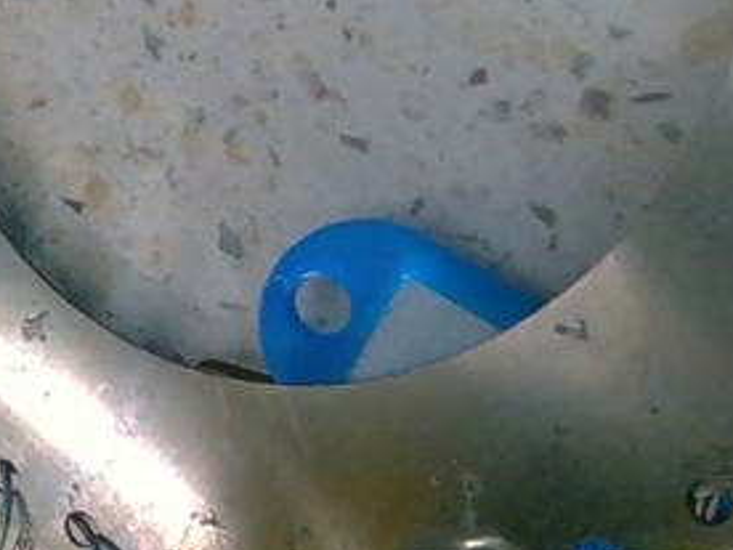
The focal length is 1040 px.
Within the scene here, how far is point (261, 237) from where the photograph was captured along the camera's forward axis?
0.113 meters

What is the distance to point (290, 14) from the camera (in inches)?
4.33

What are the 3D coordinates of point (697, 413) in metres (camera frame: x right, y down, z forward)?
(0.030, 0.013, 0.097)

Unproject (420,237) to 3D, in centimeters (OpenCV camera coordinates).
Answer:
(0.5, -0.4, 10.6)

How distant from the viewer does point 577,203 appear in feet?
0.342

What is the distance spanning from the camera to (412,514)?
0.105 m

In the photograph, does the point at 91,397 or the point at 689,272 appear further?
the point at 91,397

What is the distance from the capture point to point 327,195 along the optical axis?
0.363 ft

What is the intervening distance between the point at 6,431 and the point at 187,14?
53 millimetres

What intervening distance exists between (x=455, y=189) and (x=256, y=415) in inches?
1.23

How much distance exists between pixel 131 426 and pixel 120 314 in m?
0.013

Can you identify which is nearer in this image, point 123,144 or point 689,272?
point 689,272

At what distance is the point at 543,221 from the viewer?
105mm

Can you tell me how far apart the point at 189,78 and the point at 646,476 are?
62 mm

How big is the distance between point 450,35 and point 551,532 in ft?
0.163

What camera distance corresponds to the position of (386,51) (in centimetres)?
10.8

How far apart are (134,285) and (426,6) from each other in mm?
44

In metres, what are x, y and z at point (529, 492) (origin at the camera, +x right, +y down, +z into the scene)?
(0.016, 0.021, 0.102)

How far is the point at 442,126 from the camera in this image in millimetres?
107

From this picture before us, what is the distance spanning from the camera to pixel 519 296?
104 mm
